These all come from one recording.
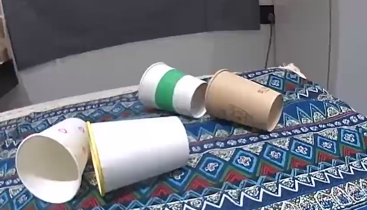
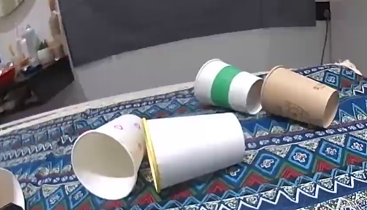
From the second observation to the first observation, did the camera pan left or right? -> right
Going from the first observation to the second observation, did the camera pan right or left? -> left
